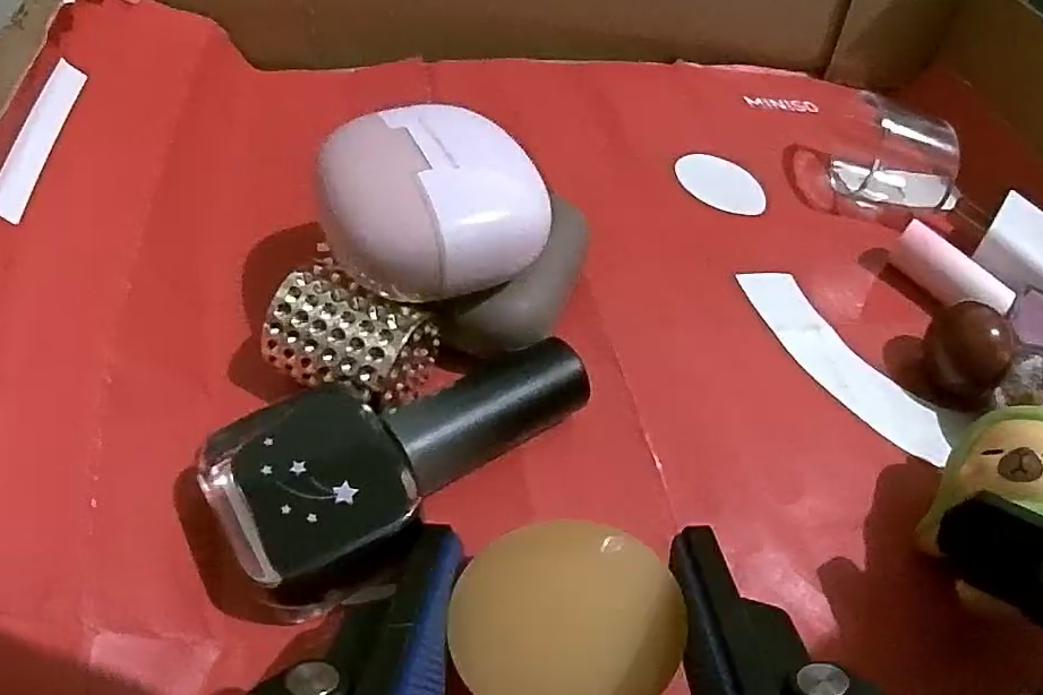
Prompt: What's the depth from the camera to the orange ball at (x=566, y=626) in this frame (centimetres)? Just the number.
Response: 10.1

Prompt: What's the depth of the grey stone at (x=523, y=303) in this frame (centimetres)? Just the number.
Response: 14.6

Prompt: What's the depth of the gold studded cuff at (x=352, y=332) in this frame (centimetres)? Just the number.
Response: 12.9

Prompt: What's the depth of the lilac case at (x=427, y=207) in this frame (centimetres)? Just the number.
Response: 12.2

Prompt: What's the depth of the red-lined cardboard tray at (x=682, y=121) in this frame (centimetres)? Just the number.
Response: 23.6

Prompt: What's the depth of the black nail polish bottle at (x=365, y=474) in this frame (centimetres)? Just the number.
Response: 11.4

